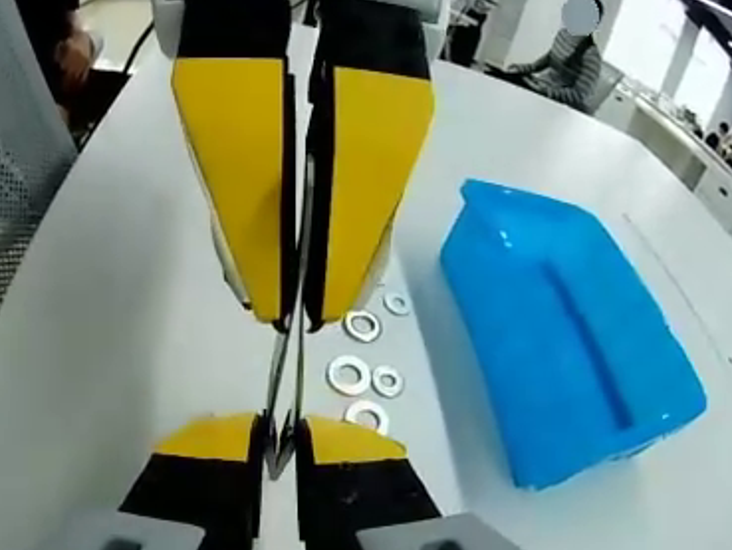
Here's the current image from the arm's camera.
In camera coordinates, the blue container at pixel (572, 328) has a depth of 9.9 in.
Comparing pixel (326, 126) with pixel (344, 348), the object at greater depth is pixel (344, 348).
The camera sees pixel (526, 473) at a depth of 6.3 in.
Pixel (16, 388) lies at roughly 4.5 in from the camera.
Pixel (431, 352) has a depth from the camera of 8.1 in.
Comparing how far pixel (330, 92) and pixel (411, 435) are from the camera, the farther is pixel (411, 435).
